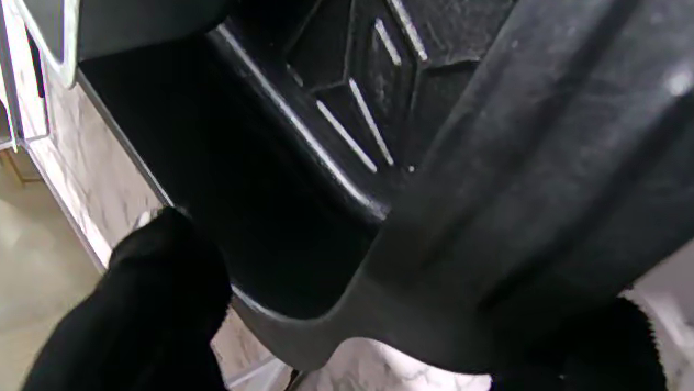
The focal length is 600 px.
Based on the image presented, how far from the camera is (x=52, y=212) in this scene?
2.796 ft

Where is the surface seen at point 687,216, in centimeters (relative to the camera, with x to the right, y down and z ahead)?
(4.5, 0.3, 8.0)

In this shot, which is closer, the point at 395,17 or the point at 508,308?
the point at 508,308

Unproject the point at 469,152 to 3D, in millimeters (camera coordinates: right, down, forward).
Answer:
(20, -7, 101)

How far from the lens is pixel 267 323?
184 millimetres

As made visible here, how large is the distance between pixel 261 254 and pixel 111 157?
0.29 metres

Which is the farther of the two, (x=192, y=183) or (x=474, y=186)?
(x=192, y=183)

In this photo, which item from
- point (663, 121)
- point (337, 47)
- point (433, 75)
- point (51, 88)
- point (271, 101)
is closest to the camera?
point (663, 121)

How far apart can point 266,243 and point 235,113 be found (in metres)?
0.06

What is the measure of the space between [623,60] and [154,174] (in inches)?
6.83

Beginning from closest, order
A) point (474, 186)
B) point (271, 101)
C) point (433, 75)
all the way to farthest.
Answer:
point (474, 186) < point (433, 75) < point (271, 101)

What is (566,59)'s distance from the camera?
3.30 inches

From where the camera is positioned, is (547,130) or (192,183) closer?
(547,130)

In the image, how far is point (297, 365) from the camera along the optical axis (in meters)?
0.18

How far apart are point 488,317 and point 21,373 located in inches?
30.08

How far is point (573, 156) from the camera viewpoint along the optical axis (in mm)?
88

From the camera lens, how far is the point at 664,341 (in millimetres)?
147

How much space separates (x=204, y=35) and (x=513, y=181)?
0.17 meters

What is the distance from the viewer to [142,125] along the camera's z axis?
0.23m

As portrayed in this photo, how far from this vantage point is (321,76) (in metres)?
0.22

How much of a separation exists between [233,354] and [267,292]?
0.22 metres

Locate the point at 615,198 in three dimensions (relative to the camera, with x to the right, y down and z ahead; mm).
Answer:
(38, 1, 86)

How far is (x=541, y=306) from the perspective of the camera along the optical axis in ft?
0.33
